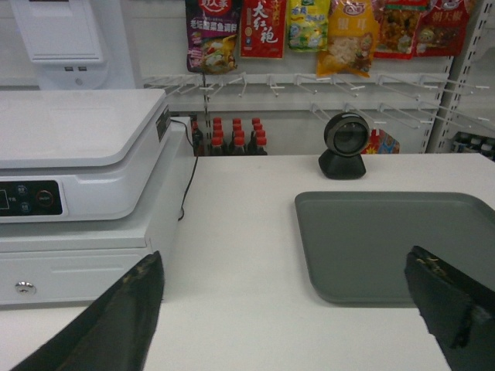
The straight-line distance between the gripper tips and the tray is 17 inches.
